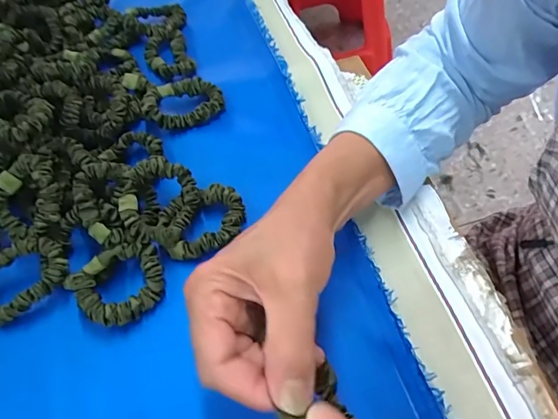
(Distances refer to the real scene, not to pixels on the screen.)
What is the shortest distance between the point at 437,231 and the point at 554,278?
0.102 metres

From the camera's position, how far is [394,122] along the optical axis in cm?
32.3

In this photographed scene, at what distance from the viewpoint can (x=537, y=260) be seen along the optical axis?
14.72 inches

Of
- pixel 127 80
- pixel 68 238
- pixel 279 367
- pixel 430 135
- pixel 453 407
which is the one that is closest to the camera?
pixel 279 367

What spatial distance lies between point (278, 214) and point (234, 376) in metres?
0.090

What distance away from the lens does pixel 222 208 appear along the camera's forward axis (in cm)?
37.4

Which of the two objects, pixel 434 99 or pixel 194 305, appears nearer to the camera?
pixel 194 305

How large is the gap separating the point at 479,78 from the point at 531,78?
37mm

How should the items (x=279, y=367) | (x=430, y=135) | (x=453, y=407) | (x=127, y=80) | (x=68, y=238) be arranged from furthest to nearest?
(x=127, y=80) > (x=68, y=238) > (x=430, y=135) > (x=453, y=407) > (x=279, y=367)

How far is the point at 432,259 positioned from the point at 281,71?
24.0 cm

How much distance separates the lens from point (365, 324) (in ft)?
1.073

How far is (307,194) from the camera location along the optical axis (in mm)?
274

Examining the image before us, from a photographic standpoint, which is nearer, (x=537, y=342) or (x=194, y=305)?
(x=194, y=305)

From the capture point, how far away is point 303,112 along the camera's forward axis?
416 millimetres

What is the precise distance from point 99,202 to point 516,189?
1.132 meters

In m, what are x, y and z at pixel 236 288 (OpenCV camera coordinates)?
(-0.022, 0.041, 0.235)

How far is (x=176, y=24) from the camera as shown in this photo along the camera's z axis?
1.696ft

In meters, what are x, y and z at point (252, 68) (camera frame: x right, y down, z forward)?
(-0.028, -0.148, 0.478)

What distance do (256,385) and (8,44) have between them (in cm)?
37.6

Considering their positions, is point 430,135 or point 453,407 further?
point 430,135

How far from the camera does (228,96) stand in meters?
0.453

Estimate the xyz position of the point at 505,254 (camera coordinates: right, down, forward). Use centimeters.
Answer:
(20.1, 4.0, 40.5)

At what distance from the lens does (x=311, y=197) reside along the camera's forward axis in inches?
10.75
